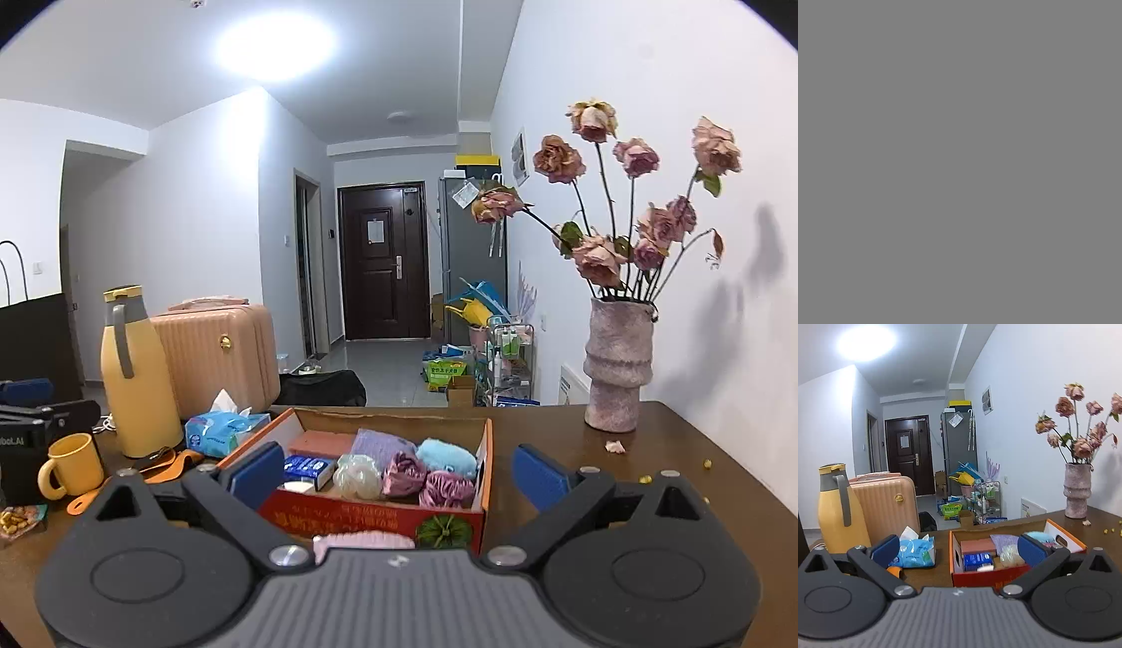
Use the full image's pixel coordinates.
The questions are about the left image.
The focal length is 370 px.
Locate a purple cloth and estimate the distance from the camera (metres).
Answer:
(382, 443), 0.532 metres

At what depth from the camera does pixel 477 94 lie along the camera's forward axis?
100.25 inches

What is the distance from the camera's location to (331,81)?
2.50 m

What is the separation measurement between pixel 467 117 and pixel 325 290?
254.7cm

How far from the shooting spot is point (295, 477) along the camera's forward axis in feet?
1.59

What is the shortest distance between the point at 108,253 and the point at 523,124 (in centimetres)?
391.4

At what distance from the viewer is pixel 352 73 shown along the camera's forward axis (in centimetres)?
239.1

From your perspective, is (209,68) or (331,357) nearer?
(209,68)

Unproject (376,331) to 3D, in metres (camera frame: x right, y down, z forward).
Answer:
(-0.324, -0.386, 5.031)

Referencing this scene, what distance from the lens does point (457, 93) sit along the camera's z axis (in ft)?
9.25

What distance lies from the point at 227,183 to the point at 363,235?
7.703ft

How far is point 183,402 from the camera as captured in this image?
2.224ft

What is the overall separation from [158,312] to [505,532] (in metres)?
3.55

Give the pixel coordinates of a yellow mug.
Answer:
(73, 464)

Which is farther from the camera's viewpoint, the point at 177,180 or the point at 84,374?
the point at 84,374

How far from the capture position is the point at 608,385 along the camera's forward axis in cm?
58.2

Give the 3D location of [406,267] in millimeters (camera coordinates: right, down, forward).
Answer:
(66, -1212, 4783)

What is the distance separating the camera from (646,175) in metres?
0.68

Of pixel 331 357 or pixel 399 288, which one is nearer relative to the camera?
pixel 331 357

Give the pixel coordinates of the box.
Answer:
(374, 514)

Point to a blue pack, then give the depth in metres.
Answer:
(307, 468), 0.491 metres

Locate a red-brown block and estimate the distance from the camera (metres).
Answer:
(320, 441), 0.566 metres

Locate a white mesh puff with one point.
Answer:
[357,476]
